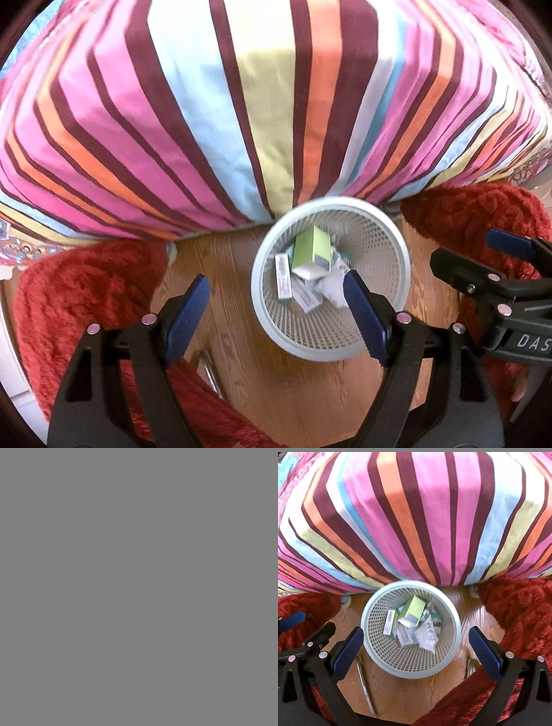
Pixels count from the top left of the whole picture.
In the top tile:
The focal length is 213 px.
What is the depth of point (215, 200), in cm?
21.4
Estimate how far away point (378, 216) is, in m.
0.303
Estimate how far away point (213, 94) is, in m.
0.098
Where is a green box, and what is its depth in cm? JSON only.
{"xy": [310, 250], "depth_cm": 38.7}
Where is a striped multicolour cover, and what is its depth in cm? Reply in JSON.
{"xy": [242, 104], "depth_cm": 11.0}
